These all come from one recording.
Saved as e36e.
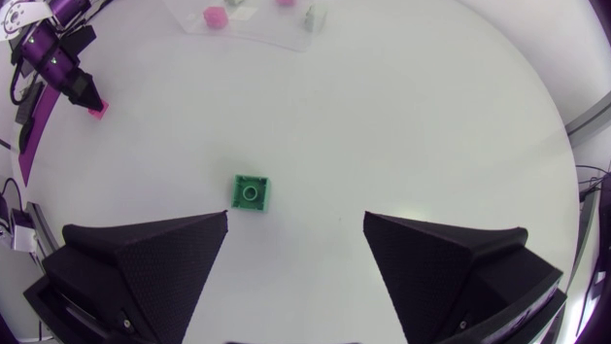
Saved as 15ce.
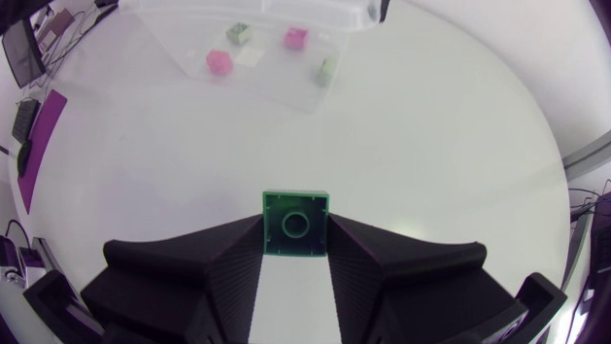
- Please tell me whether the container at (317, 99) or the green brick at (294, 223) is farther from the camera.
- The container.
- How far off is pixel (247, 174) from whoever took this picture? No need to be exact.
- 26 centimetres.
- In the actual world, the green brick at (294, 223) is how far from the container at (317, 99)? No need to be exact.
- 22 centimetres.
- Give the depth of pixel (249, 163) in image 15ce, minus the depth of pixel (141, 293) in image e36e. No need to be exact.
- 22 centimetres.
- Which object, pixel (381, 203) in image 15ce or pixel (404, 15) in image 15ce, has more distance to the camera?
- Pixel (404, 15) in image 15ce.
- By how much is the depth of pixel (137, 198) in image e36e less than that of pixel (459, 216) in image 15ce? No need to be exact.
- 4 centimetres.
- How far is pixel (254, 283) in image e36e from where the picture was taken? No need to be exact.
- 20 centimetres.
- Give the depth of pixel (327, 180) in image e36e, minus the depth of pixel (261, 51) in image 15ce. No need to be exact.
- 4 centimetres.
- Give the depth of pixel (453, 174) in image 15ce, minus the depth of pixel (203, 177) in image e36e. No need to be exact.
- 4 centimetres.
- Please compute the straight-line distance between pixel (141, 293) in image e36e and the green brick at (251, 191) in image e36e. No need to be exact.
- 16 centimetres.
